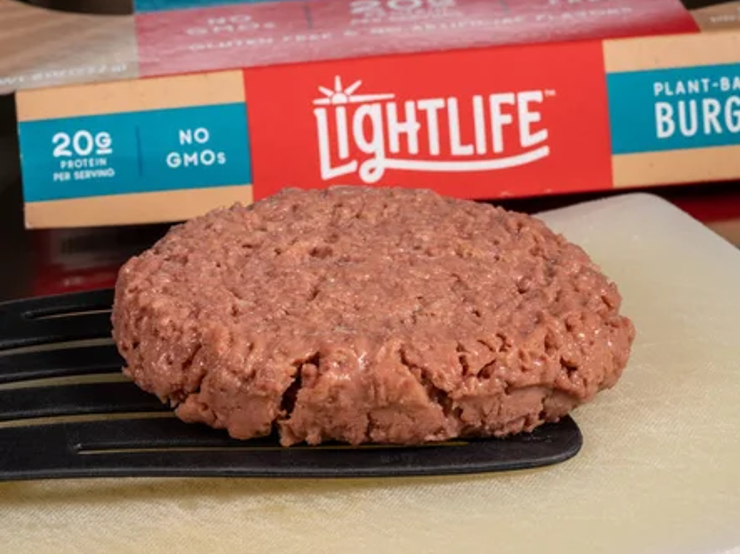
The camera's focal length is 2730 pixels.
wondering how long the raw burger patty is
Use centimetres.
End to end, the raw burger patty spans about 10.5 centimeters.
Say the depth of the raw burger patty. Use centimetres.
The depth of the raw burger patty is 54.7 centimeters.
